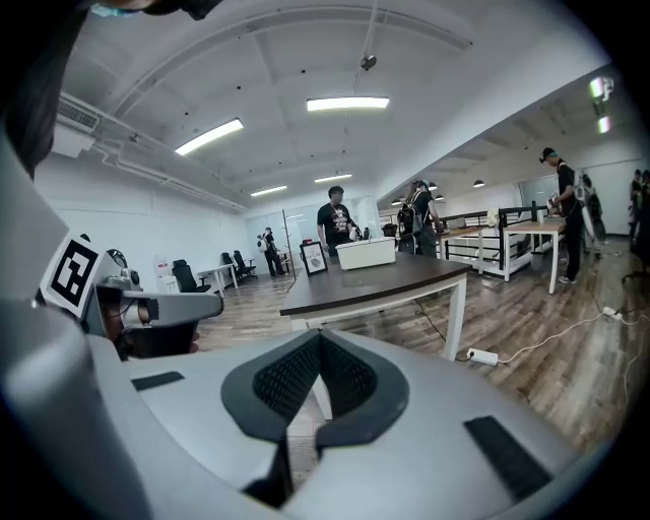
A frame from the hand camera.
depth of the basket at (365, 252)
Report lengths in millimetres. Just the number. 874
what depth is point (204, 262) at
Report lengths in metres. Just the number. 3.647
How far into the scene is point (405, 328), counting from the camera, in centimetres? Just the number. 131.9
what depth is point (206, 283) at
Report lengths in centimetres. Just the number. 345.3
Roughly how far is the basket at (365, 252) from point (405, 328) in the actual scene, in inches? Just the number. 40.3
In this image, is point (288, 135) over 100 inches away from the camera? Yep
